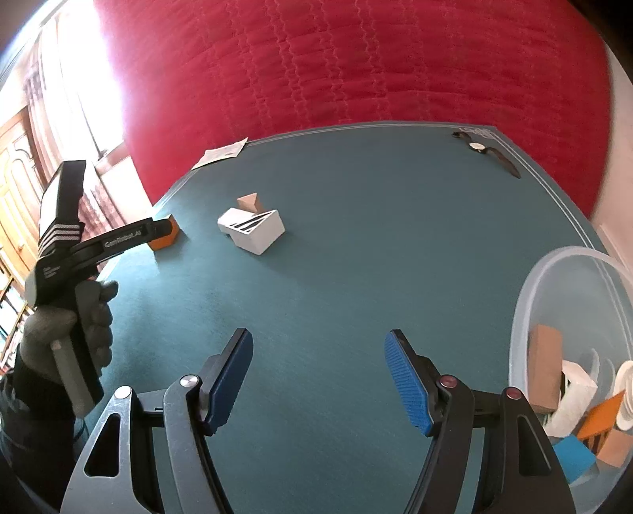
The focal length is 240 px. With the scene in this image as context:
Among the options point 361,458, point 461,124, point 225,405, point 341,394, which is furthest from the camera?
point 461,124

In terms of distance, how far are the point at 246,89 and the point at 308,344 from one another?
0.634 meters

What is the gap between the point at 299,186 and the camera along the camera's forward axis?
32.8 cm

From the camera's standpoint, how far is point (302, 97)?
49.3cm

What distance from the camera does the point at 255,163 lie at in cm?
44.5

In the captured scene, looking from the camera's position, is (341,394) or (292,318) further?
(292,318)

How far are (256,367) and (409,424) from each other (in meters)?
0.110

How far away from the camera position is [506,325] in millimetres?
134

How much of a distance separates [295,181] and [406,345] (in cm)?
30.2

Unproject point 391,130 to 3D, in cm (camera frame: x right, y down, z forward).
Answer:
(15.6, -28.2, 43.2)

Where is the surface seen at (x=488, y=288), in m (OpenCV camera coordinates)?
(0.137, 0.018, 0.160)

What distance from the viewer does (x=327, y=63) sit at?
1.367 feet

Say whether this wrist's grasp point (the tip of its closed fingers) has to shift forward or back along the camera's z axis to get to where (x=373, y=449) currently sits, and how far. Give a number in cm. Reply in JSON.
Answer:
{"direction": "back", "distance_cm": 2.1}

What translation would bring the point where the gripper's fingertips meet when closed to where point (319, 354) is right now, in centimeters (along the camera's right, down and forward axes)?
(0.1, 2.3, 3.1)

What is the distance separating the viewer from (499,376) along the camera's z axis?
113 mm

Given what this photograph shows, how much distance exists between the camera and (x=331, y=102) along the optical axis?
48.9 cm

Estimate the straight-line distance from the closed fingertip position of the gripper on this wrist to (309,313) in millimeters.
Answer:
56

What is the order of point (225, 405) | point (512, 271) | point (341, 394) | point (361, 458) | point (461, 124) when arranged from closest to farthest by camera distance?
point (225, 405)
point (361, 458)
point (341, 394)
point (512, 271)
point (461, 124)

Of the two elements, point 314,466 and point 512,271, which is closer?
point 314,466

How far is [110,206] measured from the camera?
1.392m

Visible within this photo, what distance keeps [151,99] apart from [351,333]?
0.899m

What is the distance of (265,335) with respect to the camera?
17.9 centimetres

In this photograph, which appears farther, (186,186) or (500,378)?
(186,186)

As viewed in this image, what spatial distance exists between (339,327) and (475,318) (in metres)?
0.102

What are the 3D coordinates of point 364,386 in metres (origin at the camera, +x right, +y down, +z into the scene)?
(0.030, 0.075, 0.137)

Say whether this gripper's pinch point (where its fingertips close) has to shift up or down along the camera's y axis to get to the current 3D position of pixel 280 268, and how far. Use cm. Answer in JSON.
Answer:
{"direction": "up", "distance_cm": 3.5}

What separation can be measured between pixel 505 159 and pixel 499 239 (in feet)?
0.642
